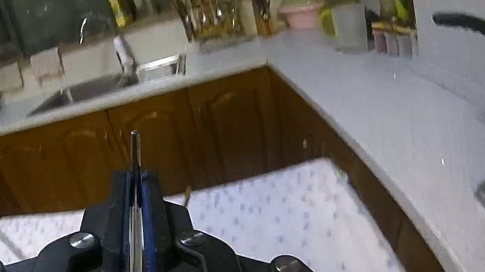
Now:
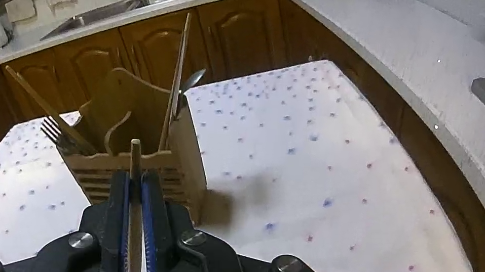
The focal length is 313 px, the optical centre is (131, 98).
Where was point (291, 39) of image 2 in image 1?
[283, 116]
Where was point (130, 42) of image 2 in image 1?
[118, 125]
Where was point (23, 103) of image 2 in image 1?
[10, 181]
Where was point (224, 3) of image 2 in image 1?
[215, 83]
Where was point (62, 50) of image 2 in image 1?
[49, 129]
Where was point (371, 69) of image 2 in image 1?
[371, 172]
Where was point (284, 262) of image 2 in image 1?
on the gripper
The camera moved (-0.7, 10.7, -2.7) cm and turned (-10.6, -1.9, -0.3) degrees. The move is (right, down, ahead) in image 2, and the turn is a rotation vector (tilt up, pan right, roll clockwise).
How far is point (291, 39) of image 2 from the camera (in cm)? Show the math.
In image 1: (283, 116)
Lens distortion: too large to triangulate
Estimated depth: about 110.5 cm
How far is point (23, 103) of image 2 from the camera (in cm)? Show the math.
In image 1: (10, 181)
Lens distortion: too large to triangulate
Estimated depth: about 164.3 cm
